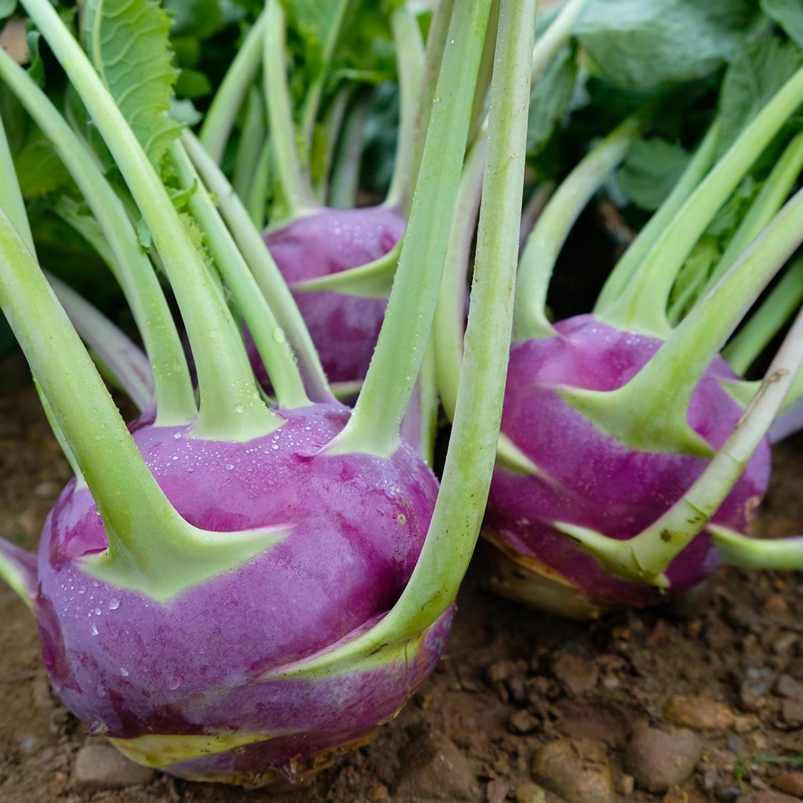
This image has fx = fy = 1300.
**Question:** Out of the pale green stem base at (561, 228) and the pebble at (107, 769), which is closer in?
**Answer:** the pebble

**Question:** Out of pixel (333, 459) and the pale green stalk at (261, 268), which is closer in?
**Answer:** pixel (333, 459)

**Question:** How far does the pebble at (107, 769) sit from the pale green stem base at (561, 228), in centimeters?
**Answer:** 18.4 centimeters

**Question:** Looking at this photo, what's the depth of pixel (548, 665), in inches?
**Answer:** 12.9 inches

